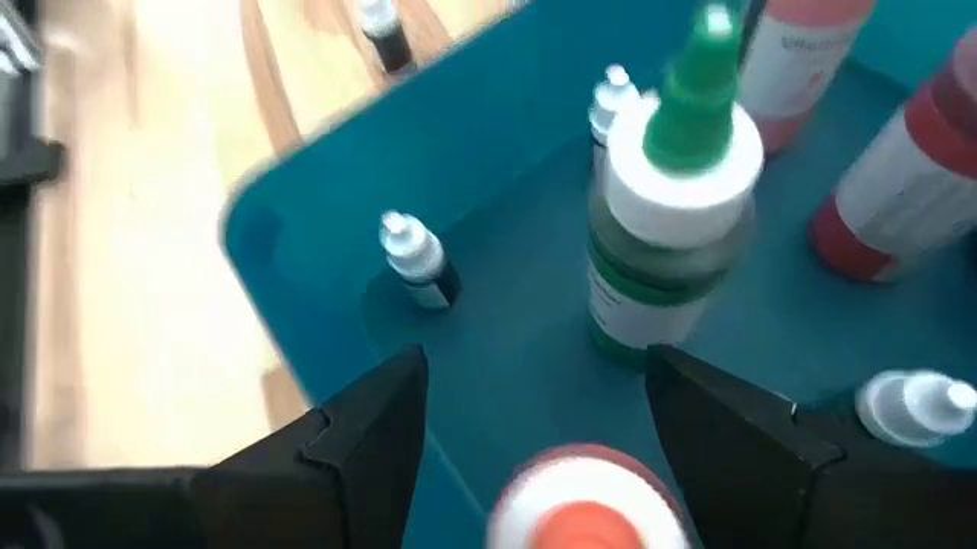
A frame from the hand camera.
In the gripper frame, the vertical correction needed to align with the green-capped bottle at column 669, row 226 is 3 centimeters up.
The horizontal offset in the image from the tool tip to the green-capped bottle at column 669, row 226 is 2 centimeters to the right.
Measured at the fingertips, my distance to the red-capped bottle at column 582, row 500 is 4 centimeters.
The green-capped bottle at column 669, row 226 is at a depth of 9 centimeters.
